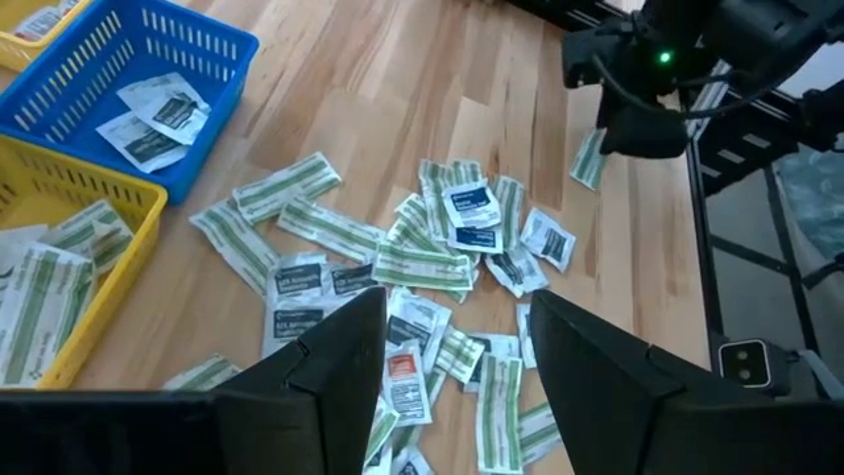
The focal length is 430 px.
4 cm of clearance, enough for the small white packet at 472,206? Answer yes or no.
no
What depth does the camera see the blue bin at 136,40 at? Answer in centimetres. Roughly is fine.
35 cm
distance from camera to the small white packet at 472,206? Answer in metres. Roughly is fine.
0.40 m
